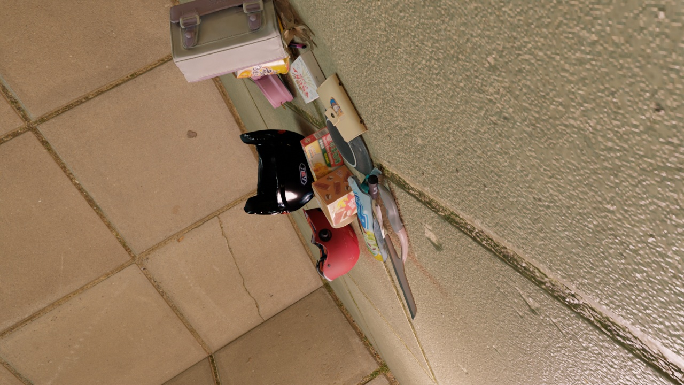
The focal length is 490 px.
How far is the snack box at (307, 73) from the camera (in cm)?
99.4
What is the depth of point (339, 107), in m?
0.878
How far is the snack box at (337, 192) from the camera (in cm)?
116.0
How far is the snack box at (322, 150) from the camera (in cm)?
113.6
